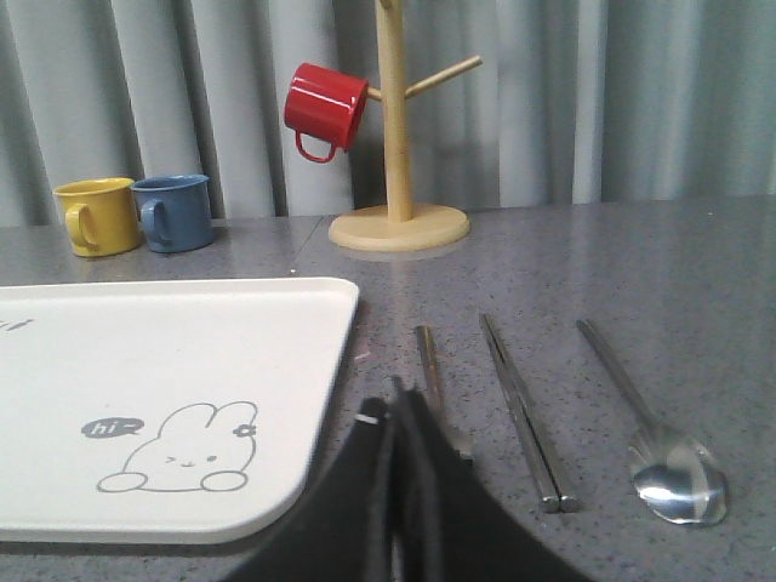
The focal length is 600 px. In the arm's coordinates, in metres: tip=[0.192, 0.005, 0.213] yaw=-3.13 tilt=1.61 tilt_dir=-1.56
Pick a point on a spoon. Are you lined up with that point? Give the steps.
Spoon: pixel (661, 455)
Spot straight below the gripper: below the picture
Offset right in the picture ~ 0.110 m
Offset up in the picture ~ 0.129 m
Picture right, in the arm's axes = (cos(yaw), sin(yaw)) = (cos(-3.13), sin(-3.13)) = (-1.000, -0.012)
Picture up, in the arm's axes = (-sin(yaw), cos(yaw)) = (0.012, -1.000)
Move = offset right * picture right + offset up * picture up = 0.110 * (-1.000, -0.012) + 0.129 * (0.012, -1.000) = (-0.108, -0.130) m
Target = tip + move = (0.192, 0.005) + (-0.108, -0.130) = (0.084, -0.125) m
Distance to move = sqrt((-0.108)**2 + (-0.130)**2) = 0.169 m
Lined up (within 0.02 m)? 0.169 >= 0.02, so no
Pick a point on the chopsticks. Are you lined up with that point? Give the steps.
Chopsticks: pixel (524, 406)
Spot straight below the gripper: below the picture
Offset right in the picture ~ 0.059 m
Offset up in the picture ~ 0.171 m
Picture right, in the arm's axes = (cos(yaw), sin(yaw)) = (cos(-3.13), sin(-3.13)) = (-1.000, -0.012)
Picture up, in the arm's axes = (-sin(yaw), cos(yaw)) = (0.012, -1.000)
Move = offset right * picture right + offset up * picture up = 0.059 * (-1.000, -0.012) + 0.171 * (0.012, -1.000) = (-0.057, -0.172) m
Target = tip + move = (0.192, 0.005) + (-0.057, -0.172) = (0.135, -0.167) m
Distance to move = sqrt((-0.057)**2 + (-0.172)**2) = 0.181 m
Lined up (within 0.02 m)? 0.181 >= 0.02, so no
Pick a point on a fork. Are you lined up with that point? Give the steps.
Fork: pixel (433, 377)
Spot straight below the gripper: below the picture
Offset right in the picture ~ 0.015 m
Offset up in the picture ~ 0.207 m
Picture right, in the arm's axes = (cos(yaw), sin(yaw)) = (cos(-3.13), sin(-3.13)) = (-1.000, -0.012)
Picture up, in the arm's axes = (-sin(yaw), cos(yaw)) = (0.012, -1.000)
Move = offset right * picture right + offset up * picture up = 0.015 * (-1.000, -0.012) + 0.207 * (0.012, -1.000) = (-0.013, -0.207) m
Target = tip + move = (0.192, 0.005) + (-0.013, -0.207) = (0.179, -0.202) m
Distance to move = sqrt((-0.013)**2 + (-0.207)**2) = 0.207 m
Lined up (within 0.02 m)? 0.207 >= 0.02, so no
